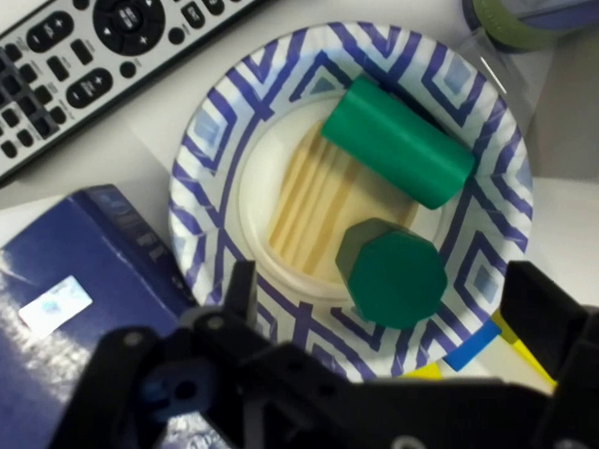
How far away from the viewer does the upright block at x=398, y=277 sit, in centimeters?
Roughly 17.7cm from the viewpoint.

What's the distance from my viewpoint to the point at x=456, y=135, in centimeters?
Roughly 20.2cm from the viewpoint.

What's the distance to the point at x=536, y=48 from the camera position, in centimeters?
21.7cm, roughly.

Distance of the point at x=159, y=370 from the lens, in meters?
I'd say 0.107m.

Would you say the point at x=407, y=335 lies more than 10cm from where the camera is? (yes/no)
yes

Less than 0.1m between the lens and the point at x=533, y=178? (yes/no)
no

